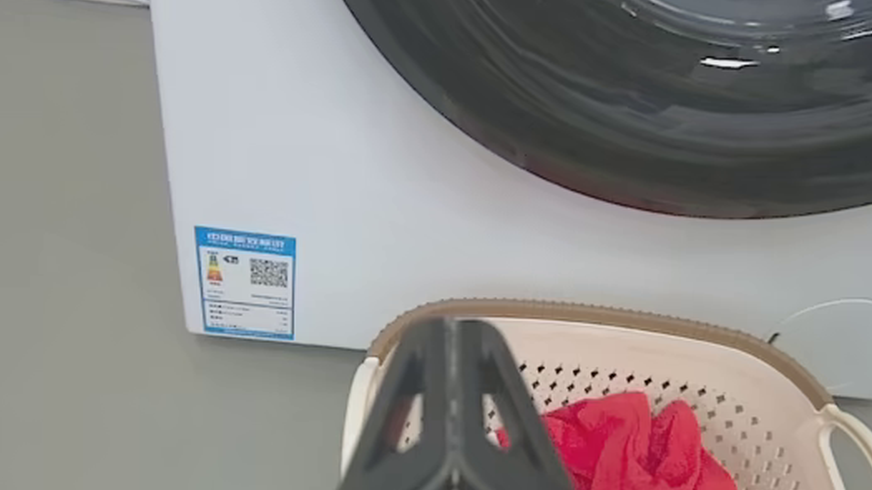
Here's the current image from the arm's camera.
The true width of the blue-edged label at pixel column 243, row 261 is 7 centimetres.
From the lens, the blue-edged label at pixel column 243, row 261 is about 58 centimetres away.
